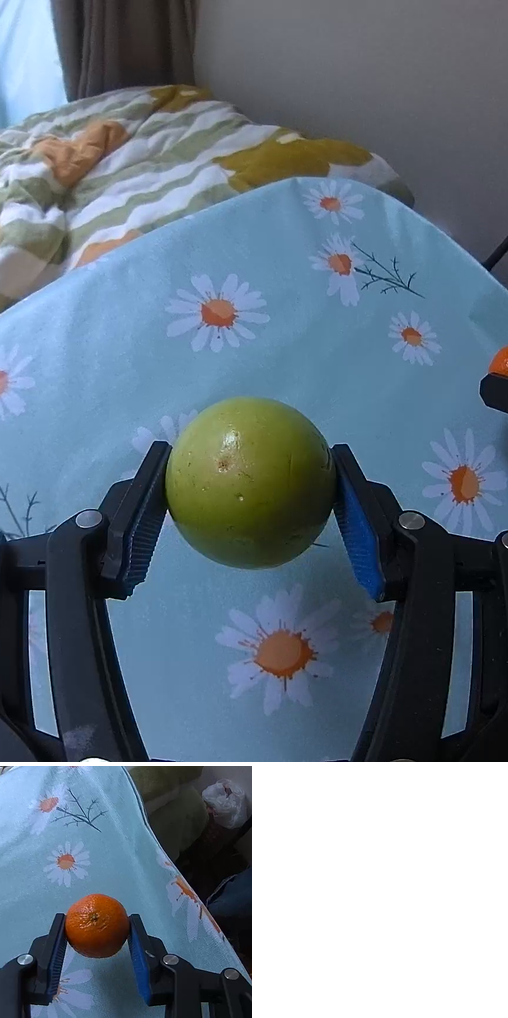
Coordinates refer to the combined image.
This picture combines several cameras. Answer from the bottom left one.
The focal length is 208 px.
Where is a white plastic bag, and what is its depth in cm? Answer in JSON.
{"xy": [225, 802], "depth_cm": 50.5}
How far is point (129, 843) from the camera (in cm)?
17.1
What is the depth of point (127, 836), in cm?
17.2
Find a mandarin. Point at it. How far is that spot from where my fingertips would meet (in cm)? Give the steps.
Where the fingertips would meet: pixel (97, 925), depth ≈ 12.9 cm
Mandarin: pixel (97, 924), depth ≈ 10.1 cm
Ahead = object depth - fingertip depth = 10.1 - 12.9 = -2.8 cm
Right of the fingertips ≈ 0.0 cm
Down from the fingertips ≈ -0.8 cm
Straight-line distance = sqrt(ahead^2 + right^2 + down^2) = sqrt((-2.8)^2 + 0.0^2 + (-0.8)^2) = 2.9 cm
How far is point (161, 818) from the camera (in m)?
0.470
